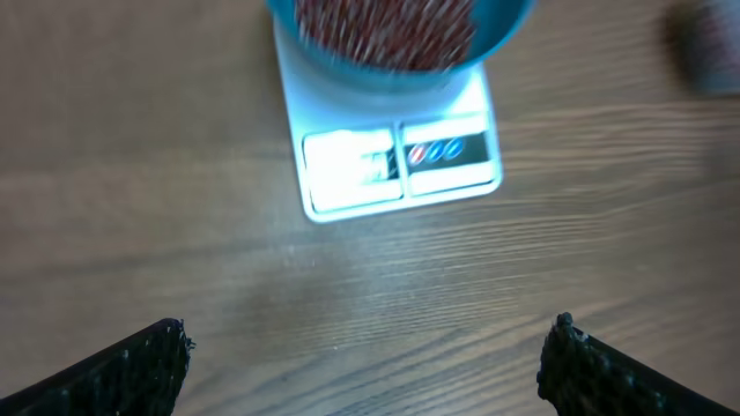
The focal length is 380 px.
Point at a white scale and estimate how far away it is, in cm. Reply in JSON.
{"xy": [397, 150], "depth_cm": 27.9}
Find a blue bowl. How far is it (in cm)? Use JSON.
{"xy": [491, 19], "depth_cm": 25.1}
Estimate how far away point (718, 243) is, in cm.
32.0
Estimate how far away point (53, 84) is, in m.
0.28
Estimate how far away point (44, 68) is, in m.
0.28
